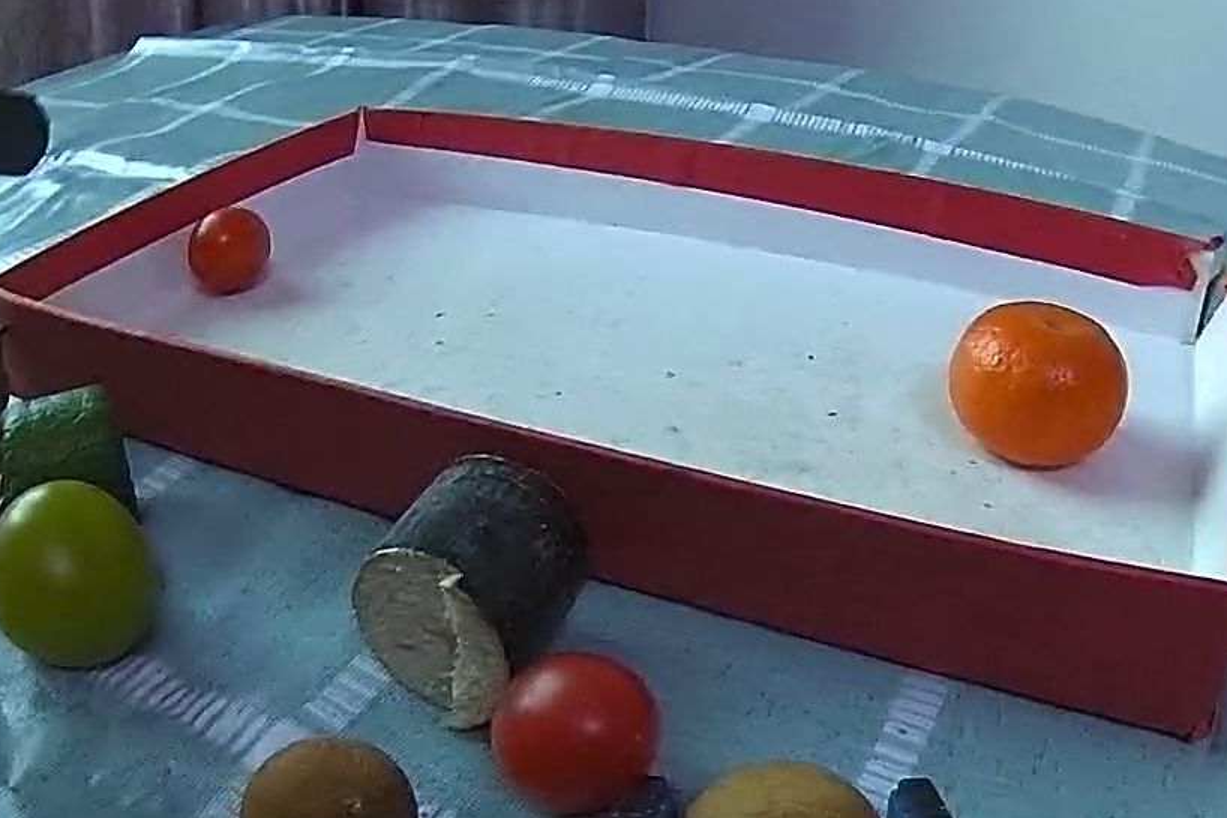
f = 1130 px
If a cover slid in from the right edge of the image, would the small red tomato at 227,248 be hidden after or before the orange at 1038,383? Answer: after
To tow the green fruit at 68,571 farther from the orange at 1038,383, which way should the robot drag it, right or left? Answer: left
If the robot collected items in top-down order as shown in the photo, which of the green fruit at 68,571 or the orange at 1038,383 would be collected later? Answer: the green fruit
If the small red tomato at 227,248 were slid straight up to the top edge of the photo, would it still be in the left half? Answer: yes
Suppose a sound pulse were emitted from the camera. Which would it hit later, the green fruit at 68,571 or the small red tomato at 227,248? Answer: the small red tomato
